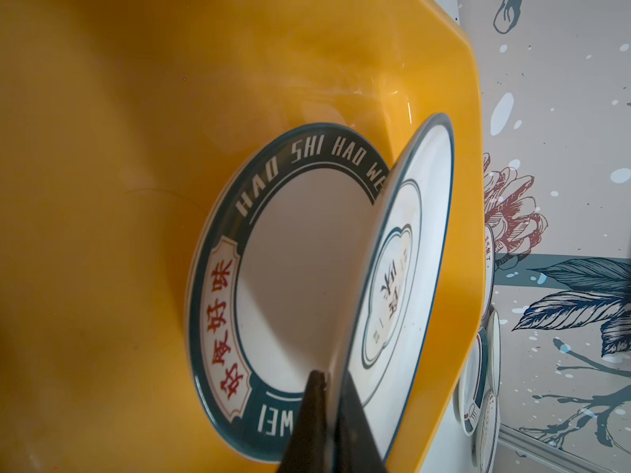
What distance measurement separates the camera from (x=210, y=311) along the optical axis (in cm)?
11.2

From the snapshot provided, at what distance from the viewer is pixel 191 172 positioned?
0.413ft

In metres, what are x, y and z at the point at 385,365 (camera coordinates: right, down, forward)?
(0.040, 0.069, 0.152)

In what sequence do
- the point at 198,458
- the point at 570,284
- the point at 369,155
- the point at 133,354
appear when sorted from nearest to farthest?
the point at 133,354 < the point at 198,458 < the point at 369,155 < the point at 570,284

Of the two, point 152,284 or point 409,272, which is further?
point 409,272

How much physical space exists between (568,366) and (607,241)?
34.2cm

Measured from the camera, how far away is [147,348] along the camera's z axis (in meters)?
0.117

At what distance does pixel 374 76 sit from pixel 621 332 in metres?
0.712

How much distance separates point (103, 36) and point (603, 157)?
610 mm

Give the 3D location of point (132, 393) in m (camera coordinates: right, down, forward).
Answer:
(-0.075, 0.060, 0.114)

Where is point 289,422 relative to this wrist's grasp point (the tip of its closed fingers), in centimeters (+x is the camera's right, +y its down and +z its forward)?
(-1.8, 4.5, 5.1)

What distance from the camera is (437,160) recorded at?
142mm

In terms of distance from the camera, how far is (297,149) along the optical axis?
0.133 meters

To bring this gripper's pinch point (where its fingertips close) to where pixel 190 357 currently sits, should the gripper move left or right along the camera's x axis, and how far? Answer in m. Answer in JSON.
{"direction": "left", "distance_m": 0.052}

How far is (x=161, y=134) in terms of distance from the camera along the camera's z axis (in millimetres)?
116

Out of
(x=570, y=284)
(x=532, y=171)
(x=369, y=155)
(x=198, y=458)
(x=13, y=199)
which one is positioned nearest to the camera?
(x=13, y=199)

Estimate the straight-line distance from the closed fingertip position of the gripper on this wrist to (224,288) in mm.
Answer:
55

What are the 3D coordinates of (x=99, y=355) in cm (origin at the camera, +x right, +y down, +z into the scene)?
(-8.2, 4.2, 10.6)

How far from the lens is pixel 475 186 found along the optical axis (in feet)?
0.811

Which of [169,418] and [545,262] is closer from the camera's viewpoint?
[169,418]

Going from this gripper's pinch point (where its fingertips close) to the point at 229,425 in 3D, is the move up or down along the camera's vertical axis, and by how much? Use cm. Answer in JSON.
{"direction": "down", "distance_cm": 2.9}

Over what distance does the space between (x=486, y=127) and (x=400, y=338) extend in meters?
0.461

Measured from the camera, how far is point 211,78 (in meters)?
0.130

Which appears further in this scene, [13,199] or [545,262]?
[545,262]

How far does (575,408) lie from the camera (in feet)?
2.163

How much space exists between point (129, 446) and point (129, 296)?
0.058m
